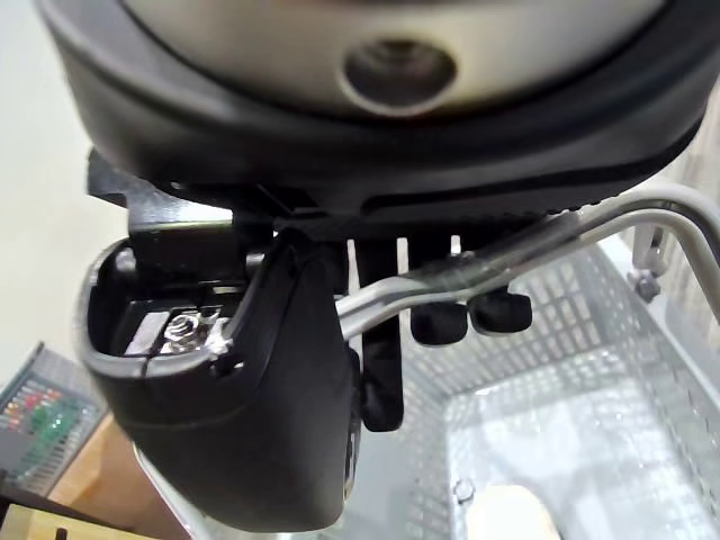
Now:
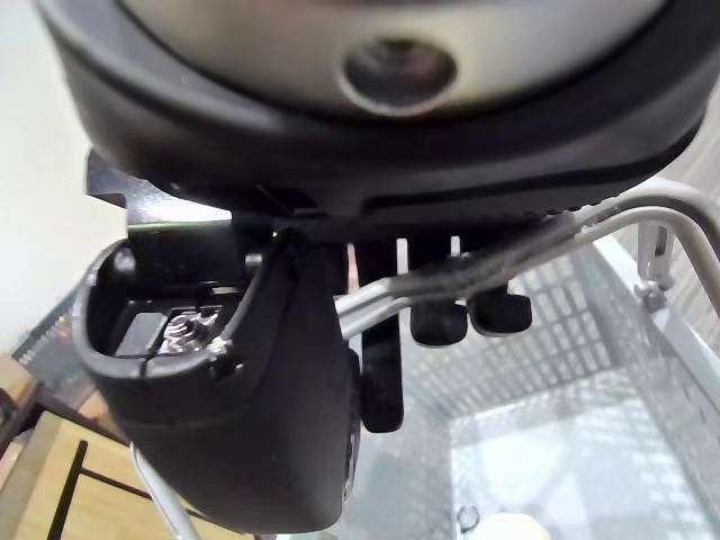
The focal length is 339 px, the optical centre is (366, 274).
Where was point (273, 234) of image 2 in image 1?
on the gripper
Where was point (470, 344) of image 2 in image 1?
hidden
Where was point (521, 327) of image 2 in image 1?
on the gripper
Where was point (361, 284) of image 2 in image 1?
moved
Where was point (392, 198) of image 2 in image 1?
on the gripper
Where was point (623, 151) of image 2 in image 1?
on the gripper
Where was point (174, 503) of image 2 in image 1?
hidden
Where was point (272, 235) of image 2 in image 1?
on the gripper
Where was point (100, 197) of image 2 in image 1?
on the gripper
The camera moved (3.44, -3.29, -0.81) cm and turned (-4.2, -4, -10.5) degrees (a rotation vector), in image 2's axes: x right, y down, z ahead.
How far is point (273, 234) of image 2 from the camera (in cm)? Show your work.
Same point in image 1: it moves with the camera, so can't triangulate
Depth by eye: about 6.5 cm
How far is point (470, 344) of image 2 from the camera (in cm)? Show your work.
Same point in image 1: hidden, so can't triangulate
Depth by eye: about 39.5 cm
